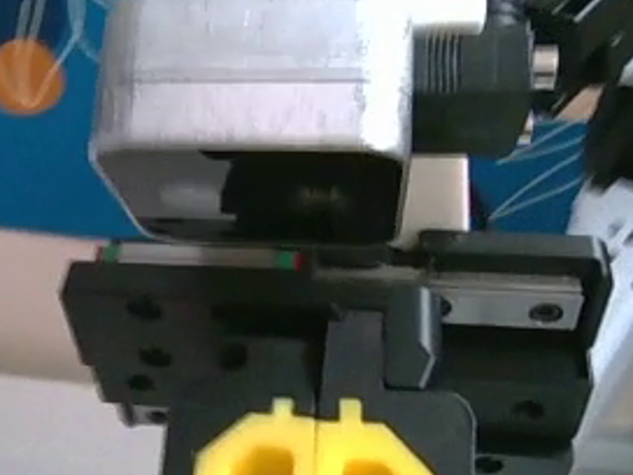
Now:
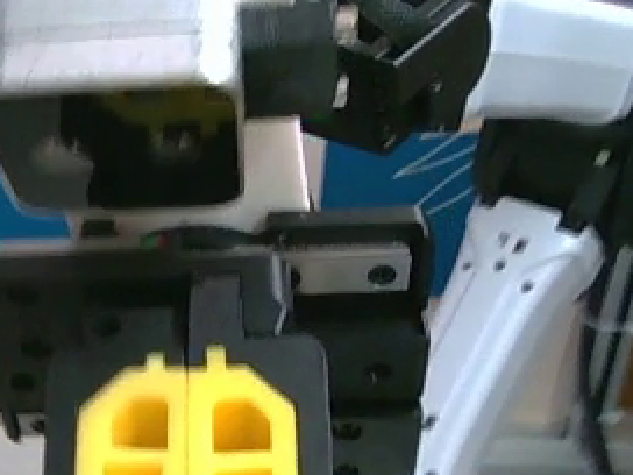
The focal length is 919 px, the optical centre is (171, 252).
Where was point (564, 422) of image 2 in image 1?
out of view
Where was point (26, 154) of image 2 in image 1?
moved
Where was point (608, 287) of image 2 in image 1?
out of view
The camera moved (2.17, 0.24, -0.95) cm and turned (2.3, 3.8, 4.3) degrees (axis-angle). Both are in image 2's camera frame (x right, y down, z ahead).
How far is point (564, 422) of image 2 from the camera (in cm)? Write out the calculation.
Same point in image 1: out of view, so can't triangulate
Estimated depth ~ 80.2 cm
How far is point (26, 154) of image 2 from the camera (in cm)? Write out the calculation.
Same point in image 1: it moved, so can't triangulate
Estimated depth ~ 14.9 cm
